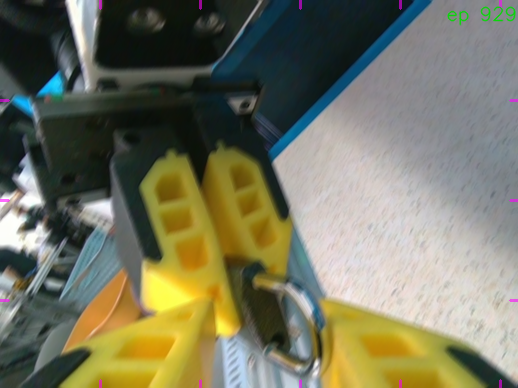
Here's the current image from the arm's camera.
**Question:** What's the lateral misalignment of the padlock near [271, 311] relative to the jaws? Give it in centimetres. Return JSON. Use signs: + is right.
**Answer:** {"right_cm": 0.2}

